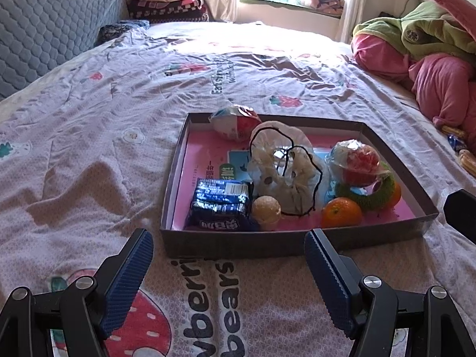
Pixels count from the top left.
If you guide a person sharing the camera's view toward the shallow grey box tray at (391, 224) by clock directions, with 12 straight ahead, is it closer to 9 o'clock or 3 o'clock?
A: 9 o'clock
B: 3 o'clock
B

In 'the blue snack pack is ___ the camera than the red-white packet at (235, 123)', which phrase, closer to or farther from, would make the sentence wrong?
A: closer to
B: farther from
B

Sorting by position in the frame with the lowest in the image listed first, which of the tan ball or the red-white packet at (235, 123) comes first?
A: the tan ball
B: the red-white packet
A

